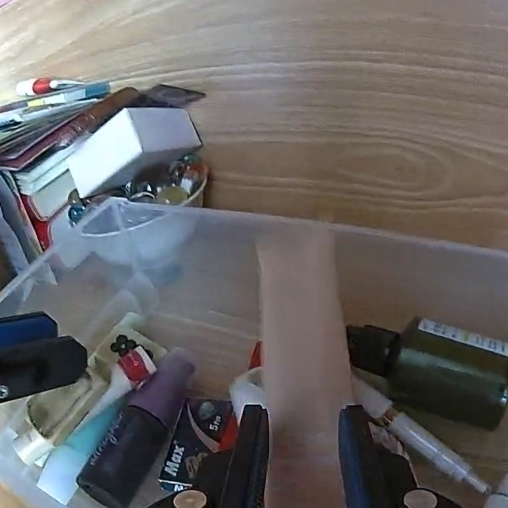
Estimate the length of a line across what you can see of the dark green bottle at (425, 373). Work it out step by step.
Actual span ≈ 3.8 cm
Edge pixels: (416, 407), (440, 323)
Apparent span = √((440 − 416)² + (407 − 323)²) = 87 px
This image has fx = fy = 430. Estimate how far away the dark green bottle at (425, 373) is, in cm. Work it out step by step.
Depth = focal length × actual span ÷ apparent span = 430 × 3.8 ÷ 87 = 18.8 cm
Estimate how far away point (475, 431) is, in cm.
17.9
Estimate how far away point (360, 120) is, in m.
0.254
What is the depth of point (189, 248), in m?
0.231
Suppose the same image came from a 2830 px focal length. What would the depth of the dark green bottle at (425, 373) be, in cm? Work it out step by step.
Depth = focal length × actual span ÷ apparent span = 2830 × 3.8 ÷ 87 = 123.6 cm
